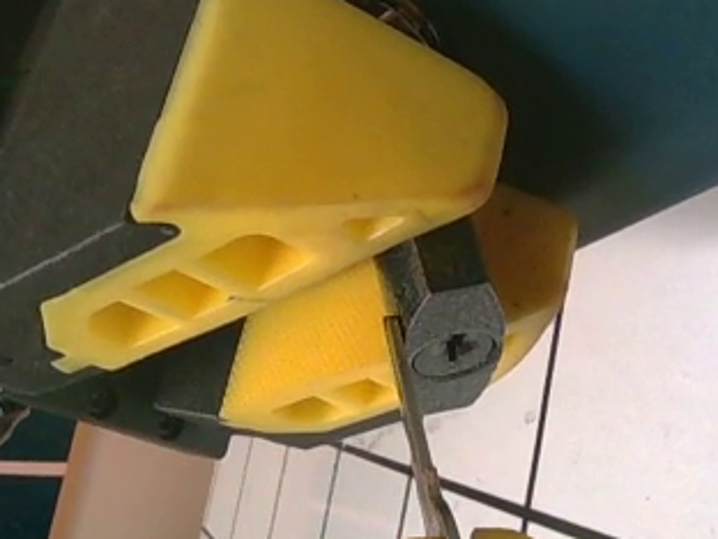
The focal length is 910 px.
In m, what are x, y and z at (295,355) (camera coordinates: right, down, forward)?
(-0.009, 0.013, 0.139)

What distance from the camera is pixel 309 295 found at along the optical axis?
135 mm

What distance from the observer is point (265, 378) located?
0.14 meters

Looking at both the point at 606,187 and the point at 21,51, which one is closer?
the point at 606,187

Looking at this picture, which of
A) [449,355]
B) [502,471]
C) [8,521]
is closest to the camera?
[449,355]

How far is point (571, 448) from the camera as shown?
0.891 ft

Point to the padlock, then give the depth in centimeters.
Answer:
(454, 332), 10.5 centimeters

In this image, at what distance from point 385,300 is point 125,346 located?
0.04m

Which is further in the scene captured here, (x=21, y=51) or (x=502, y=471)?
(x=502, y=471)

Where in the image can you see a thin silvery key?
(424, 484)

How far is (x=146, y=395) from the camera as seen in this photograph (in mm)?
156

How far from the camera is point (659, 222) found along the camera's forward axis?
0.26 meters

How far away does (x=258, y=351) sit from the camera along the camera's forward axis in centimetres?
14.3

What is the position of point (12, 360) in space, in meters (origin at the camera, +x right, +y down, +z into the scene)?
(-0.047, 0.012, 0.127)

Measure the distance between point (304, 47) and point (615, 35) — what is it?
3.4 cm

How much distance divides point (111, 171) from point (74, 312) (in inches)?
0.85

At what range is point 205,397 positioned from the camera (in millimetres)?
150

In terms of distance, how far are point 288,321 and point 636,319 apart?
14.7cm

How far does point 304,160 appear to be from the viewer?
0.10 metres
